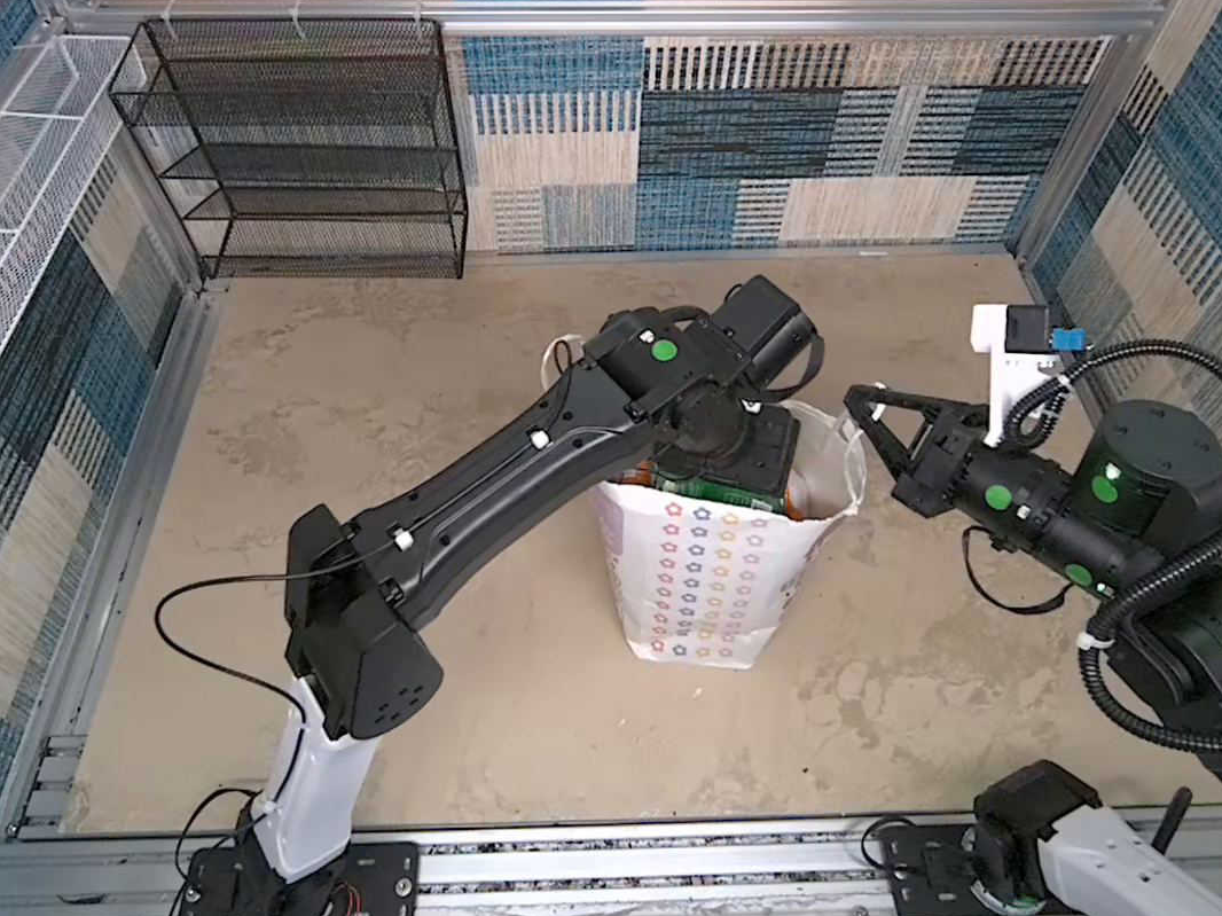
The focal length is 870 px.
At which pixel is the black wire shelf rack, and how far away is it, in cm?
(284, 147), 112.6 cm
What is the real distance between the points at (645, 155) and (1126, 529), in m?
0.799
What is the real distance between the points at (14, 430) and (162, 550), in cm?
20.0
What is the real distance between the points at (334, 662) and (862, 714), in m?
0.576
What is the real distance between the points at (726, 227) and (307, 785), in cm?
91.8
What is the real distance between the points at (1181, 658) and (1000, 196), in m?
0.904
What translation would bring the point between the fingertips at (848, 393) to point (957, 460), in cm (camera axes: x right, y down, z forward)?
3.7, 3.5, -9.9
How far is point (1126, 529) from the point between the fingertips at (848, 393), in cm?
20.0
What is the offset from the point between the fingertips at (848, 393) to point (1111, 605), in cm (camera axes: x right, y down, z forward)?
9.7, 10.8, -15.5
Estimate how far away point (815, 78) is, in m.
1.082
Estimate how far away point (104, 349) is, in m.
1.042
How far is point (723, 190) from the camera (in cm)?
121.0
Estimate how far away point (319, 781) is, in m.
0.564
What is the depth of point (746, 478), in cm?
66.9
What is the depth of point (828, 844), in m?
0.788
